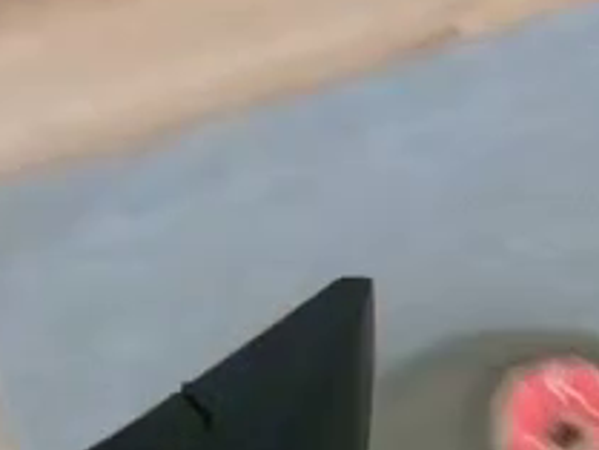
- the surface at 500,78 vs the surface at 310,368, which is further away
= surface at 500,78
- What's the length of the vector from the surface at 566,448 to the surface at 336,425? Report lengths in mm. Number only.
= 230
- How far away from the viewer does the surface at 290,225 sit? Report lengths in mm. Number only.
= 345
